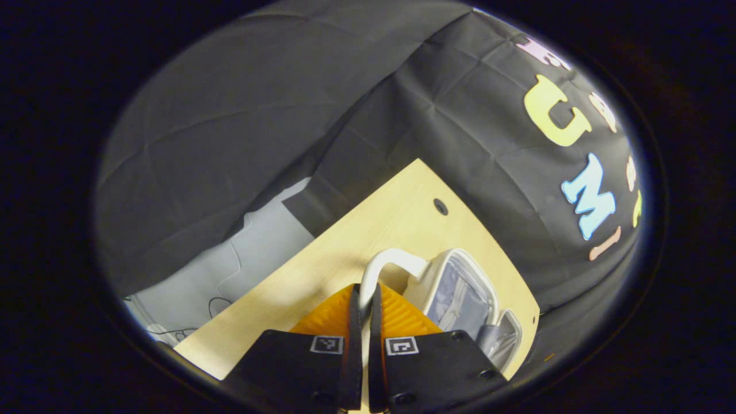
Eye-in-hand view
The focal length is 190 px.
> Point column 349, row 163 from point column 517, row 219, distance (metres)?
Approximately 1.060 metres.
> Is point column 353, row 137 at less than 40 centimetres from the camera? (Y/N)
N
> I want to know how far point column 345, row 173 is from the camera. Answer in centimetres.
Roughly 121.8 centimetres from the viewpoint.
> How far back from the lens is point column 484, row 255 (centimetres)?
Roughly 52.8 centimetres from the viewpoint.
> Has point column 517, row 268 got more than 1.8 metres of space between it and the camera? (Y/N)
N
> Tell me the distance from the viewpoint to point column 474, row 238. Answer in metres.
It's 0.547 metres away.
